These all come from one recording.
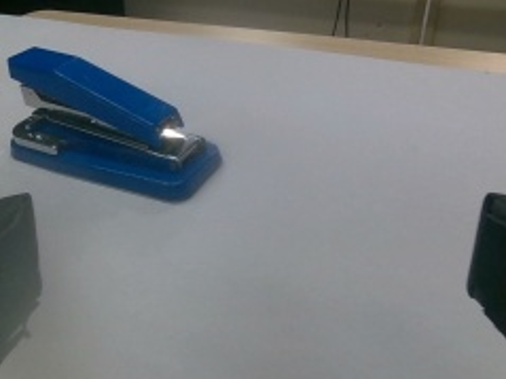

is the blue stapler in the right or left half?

Left.

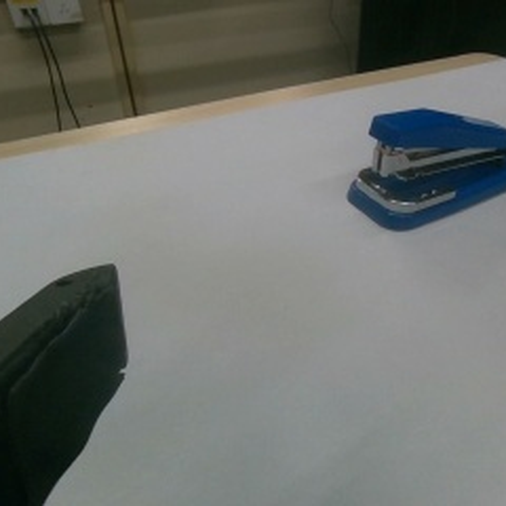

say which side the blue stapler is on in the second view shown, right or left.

Right.

